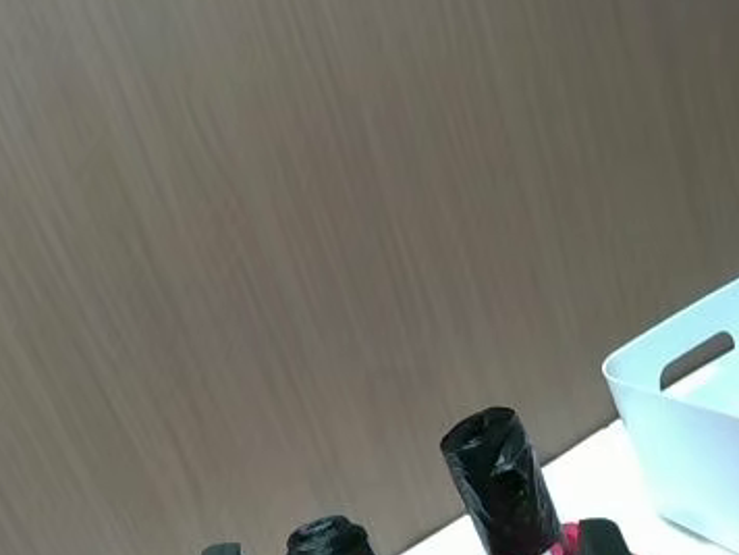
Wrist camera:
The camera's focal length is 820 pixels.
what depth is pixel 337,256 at 572 mm
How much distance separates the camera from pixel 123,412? 520 mm
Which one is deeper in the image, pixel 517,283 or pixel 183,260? pixel 517,283
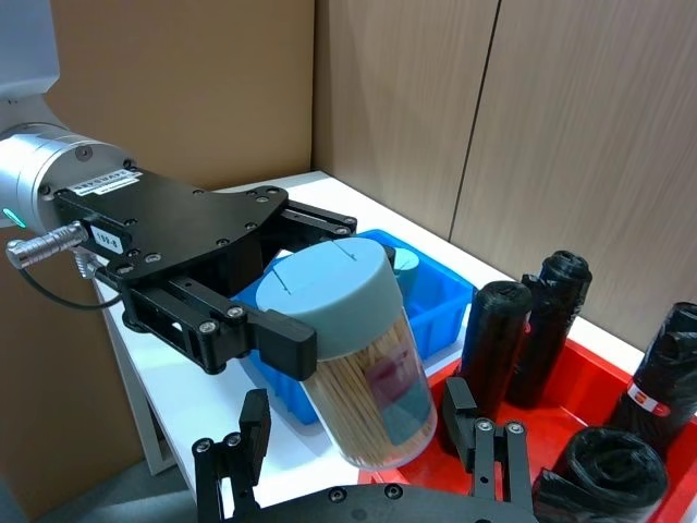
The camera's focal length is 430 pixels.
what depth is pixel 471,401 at 166 mm
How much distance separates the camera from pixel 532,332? 385 mm
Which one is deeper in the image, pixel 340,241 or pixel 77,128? pixel 77,128
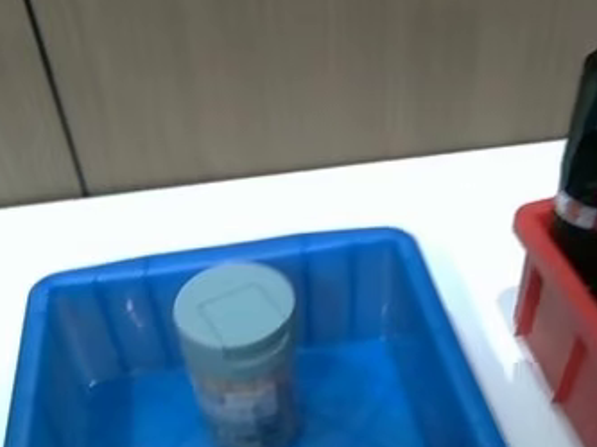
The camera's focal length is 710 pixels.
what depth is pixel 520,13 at 465 mm
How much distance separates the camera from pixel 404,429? 322 mm
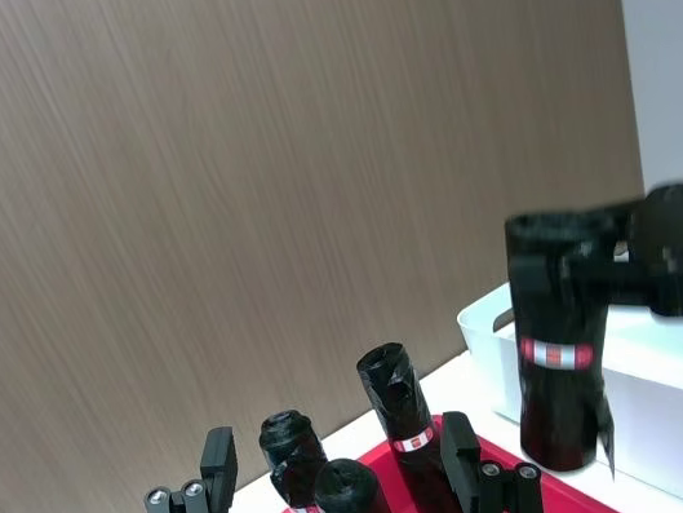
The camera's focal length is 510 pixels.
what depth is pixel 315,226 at 581 mm
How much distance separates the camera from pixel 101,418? 487 mm
